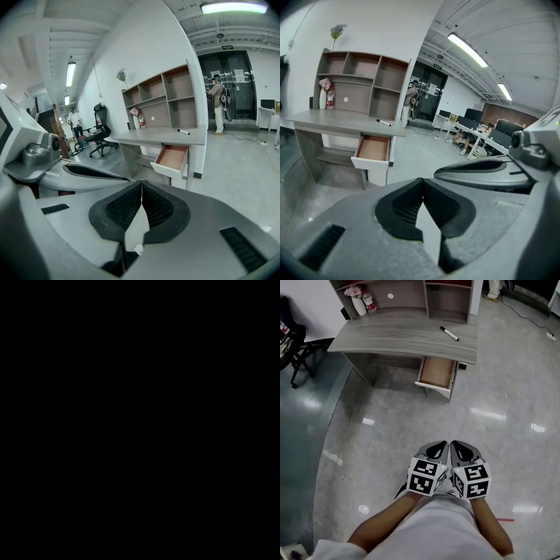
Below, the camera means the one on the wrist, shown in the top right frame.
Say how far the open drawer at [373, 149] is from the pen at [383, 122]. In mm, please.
approx 220 mm
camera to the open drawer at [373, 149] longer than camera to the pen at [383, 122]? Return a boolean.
false
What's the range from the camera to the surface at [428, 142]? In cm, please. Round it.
The surface at [428, 142] sits about 233 cm away.
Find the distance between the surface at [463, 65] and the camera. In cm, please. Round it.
The surface at [463, 65] sits about 205 cm away.
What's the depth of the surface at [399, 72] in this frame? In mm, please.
Roughly 670 mm from the viewpoint.
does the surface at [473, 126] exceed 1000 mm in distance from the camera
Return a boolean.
true
